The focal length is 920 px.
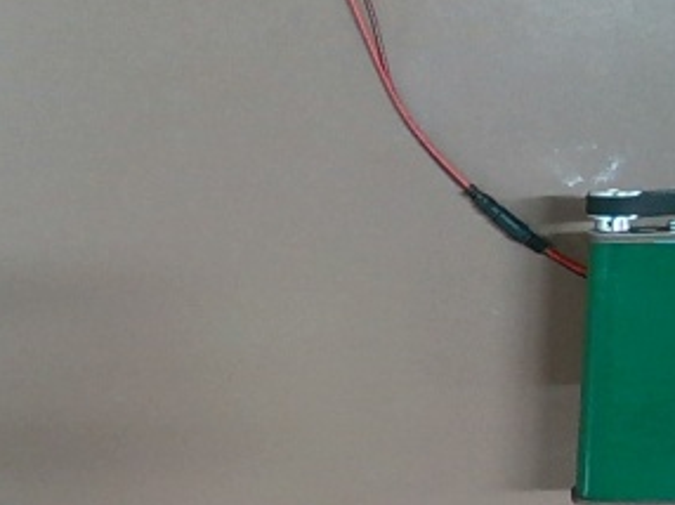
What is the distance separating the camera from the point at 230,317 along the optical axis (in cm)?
56.8

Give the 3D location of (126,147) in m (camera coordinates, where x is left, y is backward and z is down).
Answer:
(0.126, -0.550, -0.062)

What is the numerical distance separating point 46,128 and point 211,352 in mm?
167

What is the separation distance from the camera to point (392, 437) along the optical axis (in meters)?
0.584

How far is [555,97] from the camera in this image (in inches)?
21.83

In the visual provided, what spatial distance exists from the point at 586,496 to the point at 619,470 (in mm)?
24

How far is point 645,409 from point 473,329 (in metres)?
0.114

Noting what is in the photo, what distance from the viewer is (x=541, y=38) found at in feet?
1.801

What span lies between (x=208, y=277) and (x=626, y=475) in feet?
0.893

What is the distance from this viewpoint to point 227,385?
0.575 m

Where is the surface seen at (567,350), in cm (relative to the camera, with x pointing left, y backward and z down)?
(-14.4, -57.8, 6.2)

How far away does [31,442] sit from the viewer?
577mm

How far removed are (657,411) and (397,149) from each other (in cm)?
21.1

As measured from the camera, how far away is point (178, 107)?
21.58 inches

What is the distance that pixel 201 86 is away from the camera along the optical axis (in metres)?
0.547

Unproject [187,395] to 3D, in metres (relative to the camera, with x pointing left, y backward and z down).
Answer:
(0.096, -0.576, 0.092)

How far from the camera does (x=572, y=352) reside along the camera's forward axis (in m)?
0.579
